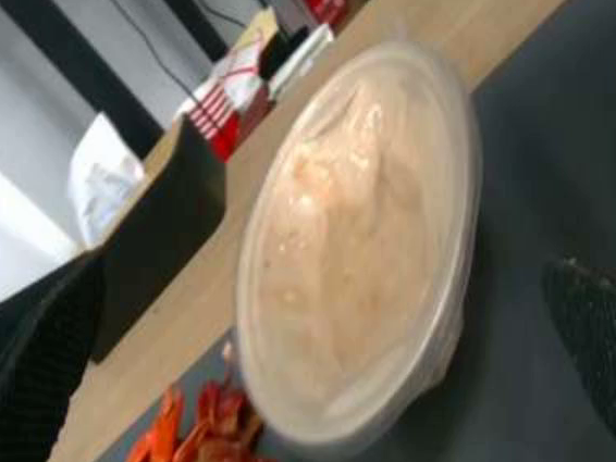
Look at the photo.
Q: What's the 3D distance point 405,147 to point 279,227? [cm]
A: 9.7 cm
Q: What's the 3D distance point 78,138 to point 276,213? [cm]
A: 52.9 cm
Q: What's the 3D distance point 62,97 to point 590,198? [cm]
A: 70.2 cm
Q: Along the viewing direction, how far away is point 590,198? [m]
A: 0.316 m
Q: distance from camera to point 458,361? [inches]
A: 12.0 in
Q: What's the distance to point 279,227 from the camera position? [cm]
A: 36.2 cm
